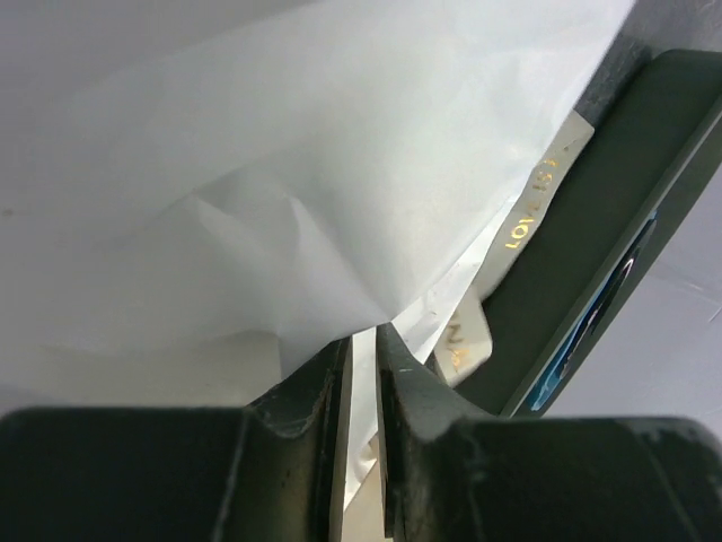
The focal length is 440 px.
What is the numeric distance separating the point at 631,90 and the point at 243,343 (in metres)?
0.31

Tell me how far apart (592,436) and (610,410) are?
0.98 metres

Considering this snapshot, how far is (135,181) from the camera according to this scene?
0.10 m

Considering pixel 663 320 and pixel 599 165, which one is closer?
pixel 599 165

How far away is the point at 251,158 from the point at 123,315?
0.05 metres

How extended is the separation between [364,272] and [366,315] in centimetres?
1.5

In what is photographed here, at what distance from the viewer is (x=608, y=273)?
0.908ft

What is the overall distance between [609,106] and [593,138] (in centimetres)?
2.5

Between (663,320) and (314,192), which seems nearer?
(314,192)

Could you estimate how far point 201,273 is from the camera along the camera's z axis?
126 millimetres

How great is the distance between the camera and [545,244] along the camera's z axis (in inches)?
12.17

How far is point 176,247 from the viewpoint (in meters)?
0.12

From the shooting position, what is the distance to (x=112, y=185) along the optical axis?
0.324ft

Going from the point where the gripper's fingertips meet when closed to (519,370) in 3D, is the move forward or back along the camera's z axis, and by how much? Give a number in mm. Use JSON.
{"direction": "forward", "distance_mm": 151}

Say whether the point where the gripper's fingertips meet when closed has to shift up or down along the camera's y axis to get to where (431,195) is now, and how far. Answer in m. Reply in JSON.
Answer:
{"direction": "up", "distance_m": 0.045}

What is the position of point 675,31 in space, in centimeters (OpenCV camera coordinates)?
(22.8, -17.9, 32.3)

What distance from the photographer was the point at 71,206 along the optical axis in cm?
9.5

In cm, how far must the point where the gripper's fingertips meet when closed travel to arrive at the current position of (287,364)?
2.9

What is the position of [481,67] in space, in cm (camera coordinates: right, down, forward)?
(3.8, -6.9, 14.7)

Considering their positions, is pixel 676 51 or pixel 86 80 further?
pixel 676 51

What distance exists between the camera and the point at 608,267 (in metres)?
0.28

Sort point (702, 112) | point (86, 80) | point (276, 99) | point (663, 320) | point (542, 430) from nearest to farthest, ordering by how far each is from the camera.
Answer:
point (542, 430), point (86, 80), point (276, 99), point (702, 112), point (663, 320)

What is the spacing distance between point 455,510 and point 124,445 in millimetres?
25

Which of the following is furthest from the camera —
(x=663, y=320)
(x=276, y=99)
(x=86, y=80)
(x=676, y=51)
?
(x=663, y=320)

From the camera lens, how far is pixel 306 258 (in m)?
0.14

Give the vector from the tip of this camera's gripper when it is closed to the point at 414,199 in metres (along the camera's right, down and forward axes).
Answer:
(0.018, -0.043, 0.000)

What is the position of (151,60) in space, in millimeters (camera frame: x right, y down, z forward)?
(-45, -44, 91)
